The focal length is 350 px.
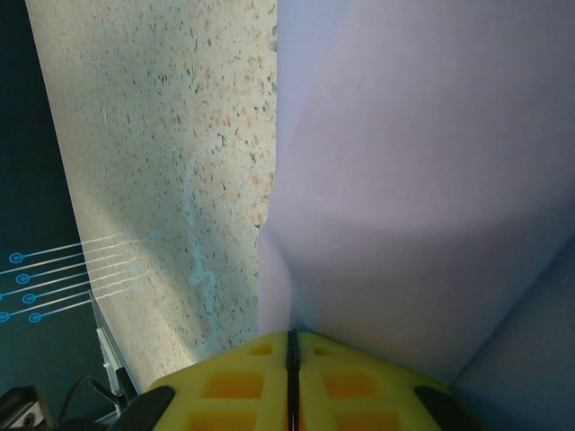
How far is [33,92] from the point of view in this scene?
0.508 meters

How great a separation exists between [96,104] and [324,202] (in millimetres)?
237

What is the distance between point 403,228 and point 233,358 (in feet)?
0.143

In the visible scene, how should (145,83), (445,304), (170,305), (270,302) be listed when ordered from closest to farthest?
1. (445,304)
2. (270,302)
3. (145,83)
4. (170,305)

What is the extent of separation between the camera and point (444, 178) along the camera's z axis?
0.055 meters

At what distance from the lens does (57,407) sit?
2.131 feet

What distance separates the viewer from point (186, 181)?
0.144 metres

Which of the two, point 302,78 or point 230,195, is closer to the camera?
point 302,78

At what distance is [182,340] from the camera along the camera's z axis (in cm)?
20.2

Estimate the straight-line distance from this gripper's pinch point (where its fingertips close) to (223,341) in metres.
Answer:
0.067

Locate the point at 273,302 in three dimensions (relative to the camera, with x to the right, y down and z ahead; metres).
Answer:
(-0.005, 0.025, 0.105)

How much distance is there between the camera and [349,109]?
6.7 cm

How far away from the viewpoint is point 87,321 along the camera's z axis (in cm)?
64.0

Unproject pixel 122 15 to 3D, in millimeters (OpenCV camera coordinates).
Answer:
(-77, -95, 162)

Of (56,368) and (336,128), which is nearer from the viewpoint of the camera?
(336,128)

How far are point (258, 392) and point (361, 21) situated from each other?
0.234 ft

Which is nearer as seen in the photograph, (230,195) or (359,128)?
(359,128)

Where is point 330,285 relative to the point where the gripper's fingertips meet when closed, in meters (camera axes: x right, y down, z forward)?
(0.008, -0.019, -0.011)

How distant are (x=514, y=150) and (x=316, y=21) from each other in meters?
0.044

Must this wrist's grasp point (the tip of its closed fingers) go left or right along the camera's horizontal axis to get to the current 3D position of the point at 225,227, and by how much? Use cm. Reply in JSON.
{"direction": "left", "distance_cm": 2.4}

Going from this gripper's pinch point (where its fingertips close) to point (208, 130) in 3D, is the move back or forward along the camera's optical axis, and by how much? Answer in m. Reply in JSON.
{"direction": "forward", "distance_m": 0.024}

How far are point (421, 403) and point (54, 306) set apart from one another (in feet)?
2.296

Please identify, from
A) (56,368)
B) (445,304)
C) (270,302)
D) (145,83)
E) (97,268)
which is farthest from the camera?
(56,368)

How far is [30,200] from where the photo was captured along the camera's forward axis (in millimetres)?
541

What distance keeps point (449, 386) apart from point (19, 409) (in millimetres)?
159

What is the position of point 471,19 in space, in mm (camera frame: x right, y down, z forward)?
(25, -27, 47)

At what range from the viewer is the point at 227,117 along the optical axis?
0.347 feet
